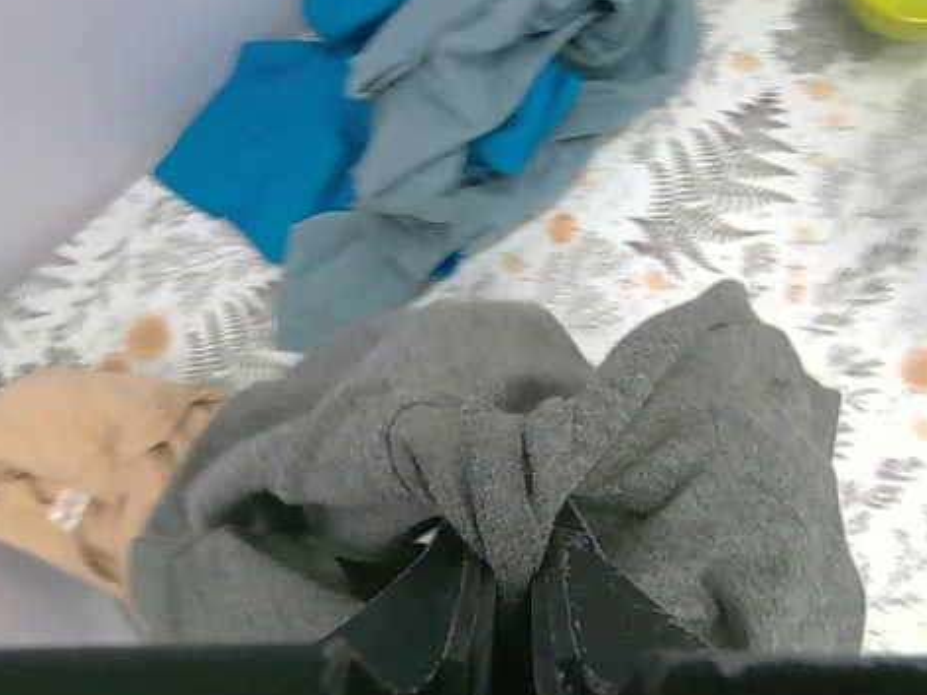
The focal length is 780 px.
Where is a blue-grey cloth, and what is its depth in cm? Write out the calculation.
Location: (599, 4)
Edges: (372, 38), (536, 213)
Apparent size = √((536 − 372)² + (213 − 38)²) = 240 px
Real size ≈ 15.6 cm
Depth = focal length × real size / apparent size = 780 × 15.6 / 240 = 50.7 cm
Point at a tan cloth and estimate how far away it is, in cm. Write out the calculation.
Location: (65, 457)
Edges: (23, 548), (103, 372)
Apparent size = √((103 − 23)² + (548 − 372)²) = 193 px
Real size ≈ 14.8 cm
Depth = focal length × real size / apparent size = 780 × 14.8 / 193 = 59.8 cm
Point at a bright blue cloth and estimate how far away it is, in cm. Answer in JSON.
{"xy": [268, 154], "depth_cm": 61.0}
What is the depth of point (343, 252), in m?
0.57
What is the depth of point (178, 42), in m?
0.58
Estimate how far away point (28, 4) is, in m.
0.49
